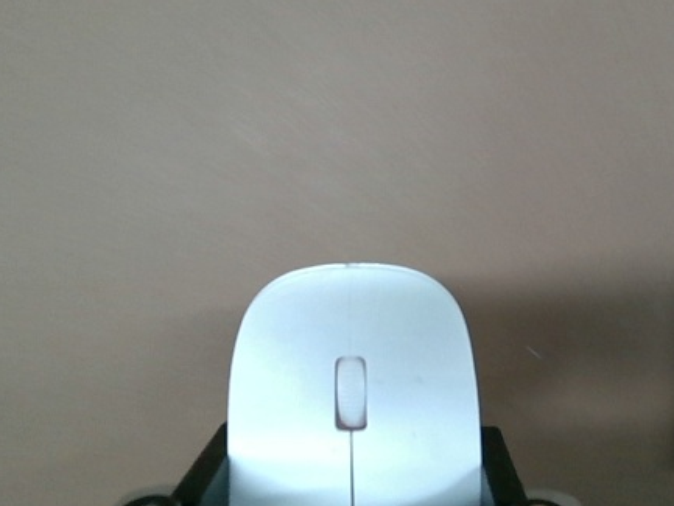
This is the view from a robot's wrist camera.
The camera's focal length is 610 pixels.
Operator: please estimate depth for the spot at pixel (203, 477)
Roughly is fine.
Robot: 135 mm.
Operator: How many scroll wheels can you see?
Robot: Just one
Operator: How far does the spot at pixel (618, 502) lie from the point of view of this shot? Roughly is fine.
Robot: 201 mm.
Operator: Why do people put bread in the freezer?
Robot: Freezing bread keeps it from going stale or mouldy for much longer.
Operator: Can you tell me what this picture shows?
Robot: A white computer mouse sits between the dark fingers of a gripper, in front of a plain brownish surface.
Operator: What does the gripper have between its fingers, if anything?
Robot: A computer mouse
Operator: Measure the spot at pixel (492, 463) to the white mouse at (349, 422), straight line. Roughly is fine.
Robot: 33 mm.
